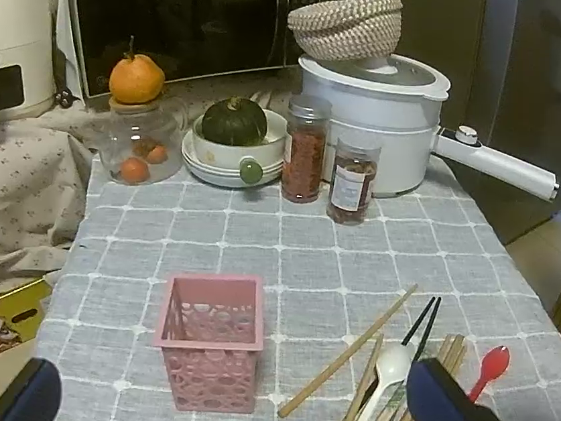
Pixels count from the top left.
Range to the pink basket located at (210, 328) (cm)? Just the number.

36

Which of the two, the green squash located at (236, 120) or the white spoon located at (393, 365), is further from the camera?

green squash

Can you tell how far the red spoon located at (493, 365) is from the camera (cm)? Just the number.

34

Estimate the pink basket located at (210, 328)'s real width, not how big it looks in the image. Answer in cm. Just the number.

8

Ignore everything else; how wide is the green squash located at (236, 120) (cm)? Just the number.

10

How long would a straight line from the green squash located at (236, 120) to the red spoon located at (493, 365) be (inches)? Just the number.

18

